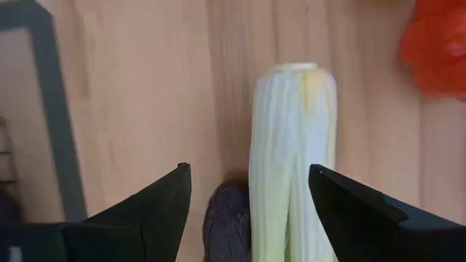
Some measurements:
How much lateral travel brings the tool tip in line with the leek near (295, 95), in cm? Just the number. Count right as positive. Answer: 2.5
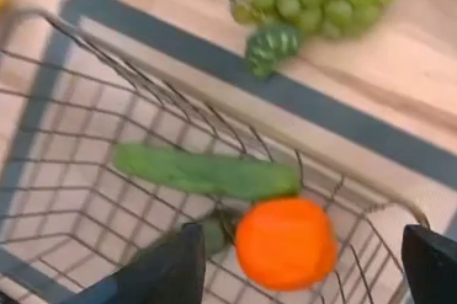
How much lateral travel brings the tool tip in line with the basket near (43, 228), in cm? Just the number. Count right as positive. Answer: -23.7
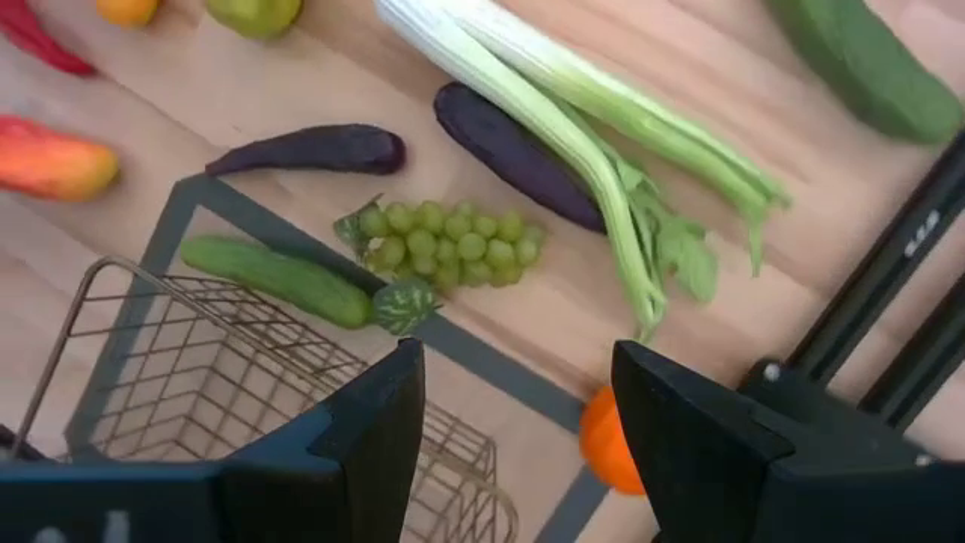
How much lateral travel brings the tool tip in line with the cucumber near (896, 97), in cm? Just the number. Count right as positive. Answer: 23.4
